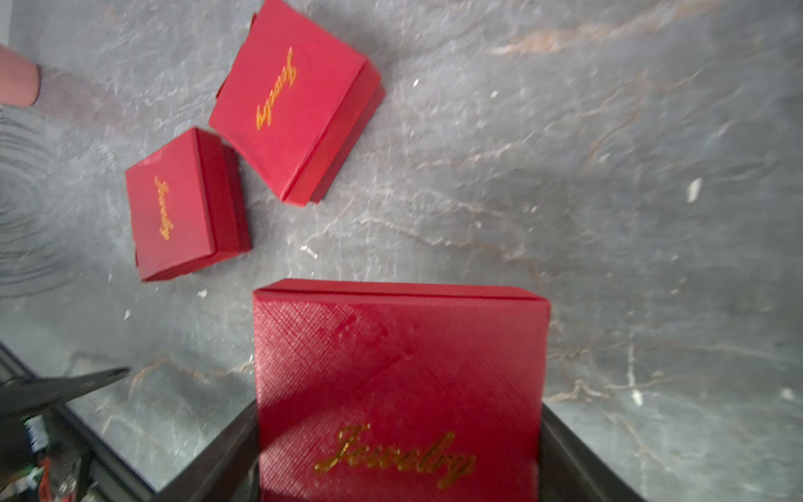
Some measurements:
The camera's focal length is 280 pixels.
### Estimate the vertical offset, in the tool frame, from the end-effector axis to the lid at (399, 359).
Up: 2.9 cm.

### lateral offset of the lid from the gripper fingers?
Right: 0.1 cm.

